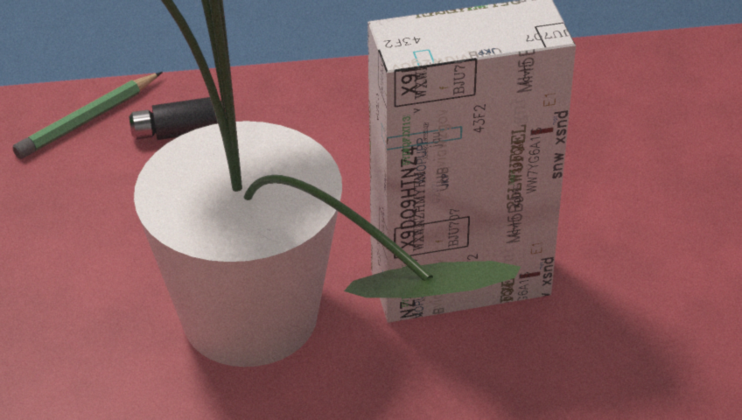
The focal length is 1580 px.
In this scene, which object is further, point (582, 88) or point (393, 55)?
point (582, 88)

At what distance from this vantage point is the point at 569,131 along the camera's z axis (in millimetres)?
914

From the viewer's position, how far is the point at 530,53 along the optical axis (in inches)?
27.76

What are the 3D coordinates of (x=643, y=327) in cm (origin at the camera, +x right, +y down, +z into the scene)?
(13.8, 6.0, 80.2)

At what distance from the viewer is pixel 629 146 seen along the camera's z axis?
90.4cm

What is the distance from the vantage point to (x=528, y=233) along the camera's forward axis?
0.78m

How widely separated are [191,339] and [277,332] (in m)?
0.05

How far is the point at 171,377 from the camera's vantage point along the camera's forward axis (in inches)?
30.74

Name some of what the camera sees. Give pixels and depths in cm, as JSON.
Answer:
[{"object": "box", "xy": [469, 145], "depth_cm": 73.5}, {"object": "plug", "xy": [172, 119], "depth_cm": 89.9}]

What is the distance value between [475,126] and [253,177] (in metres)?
0.11

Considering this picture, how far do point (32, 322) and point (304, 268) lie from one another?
0.16m

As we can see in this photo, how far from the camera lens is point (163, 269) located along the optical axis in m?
0.75

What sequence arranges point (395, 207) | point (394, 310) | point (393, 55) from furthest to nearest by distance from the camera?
point (394, 310) → point (395, 207) → point (393, 55)

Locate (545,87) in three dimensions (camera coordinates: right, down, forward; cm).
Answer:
(8.0, -5.6, 72.1)

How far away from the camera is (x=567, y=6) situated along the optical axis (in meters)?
2.22

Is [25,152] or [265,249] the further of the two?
[25,152]

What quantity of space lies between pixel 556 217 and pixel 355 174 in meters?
0.15

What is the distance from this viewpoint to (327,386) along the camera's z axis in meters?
0.78
